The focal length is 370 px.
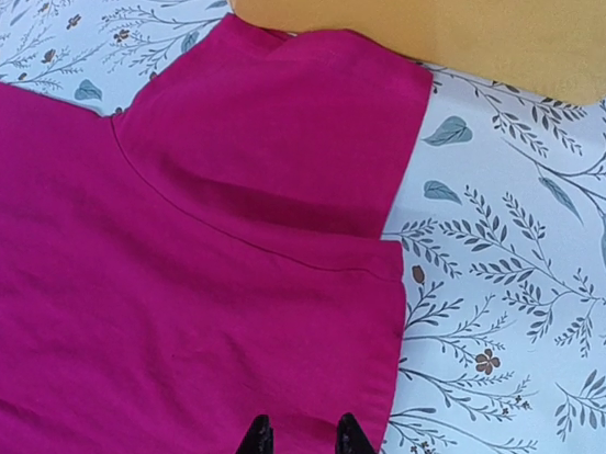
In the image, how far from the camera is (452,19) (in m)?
0.16

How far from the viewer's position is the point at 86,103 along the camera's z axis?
0.24 metres

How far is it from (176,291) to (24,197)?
0.15 meters

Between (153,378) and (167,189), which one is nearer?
(153,378)

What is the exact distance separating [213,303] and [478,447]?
0.554ft

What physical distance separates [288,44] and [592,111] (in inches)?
8.52

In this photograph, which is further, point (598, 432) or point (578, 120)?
point (578, 120)

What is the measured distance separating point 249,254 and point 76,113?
0.18 metres

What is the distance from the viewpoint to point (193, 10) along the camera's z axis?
0.25 metres

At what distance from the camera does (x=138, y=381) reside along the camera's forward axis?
7.38 inches

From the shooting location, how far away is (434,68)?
8.57 inches

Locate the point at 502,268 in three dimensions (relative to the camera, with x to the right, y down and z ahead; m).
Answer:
(0.111, 0.022, 0.188)

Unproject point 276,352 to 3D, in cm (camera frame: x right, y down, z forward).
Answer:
(-1.4, 6.4, 18.4)

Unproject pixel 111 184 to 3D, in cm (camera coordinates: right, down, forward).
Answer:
(-12.1, -2.7, 21.5)

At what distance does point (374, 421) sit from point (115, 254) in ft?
0.57

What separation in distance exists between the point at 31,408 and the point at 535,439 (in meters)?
0.32

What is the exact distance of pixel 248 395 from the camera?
0.591 ft

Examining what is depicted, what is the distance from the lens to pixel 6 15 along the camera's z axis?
0.936 feet

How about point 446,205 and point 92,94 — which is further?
point 92,94

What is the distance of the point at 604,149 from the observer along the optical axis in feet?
0.64

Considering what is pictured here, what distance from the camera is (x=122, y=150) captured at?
0.22 m
